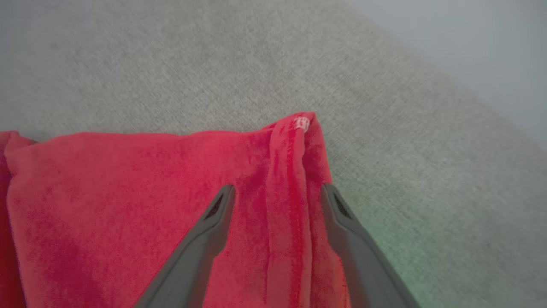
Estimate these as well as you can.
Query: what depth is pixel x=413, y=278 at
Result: 10.1cm.
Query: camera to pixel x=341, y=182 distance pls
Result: 12.0cm.
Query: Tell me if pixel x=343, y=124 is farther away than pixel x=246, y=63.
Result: No.
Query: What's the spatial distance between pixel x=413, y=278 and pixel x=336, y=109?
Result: 10.2cm.
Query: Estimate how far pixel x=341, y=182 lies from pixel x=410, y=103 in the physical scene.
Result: 6.9cm.
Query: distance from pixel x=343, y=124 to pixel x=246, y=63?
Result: 8.6cm.
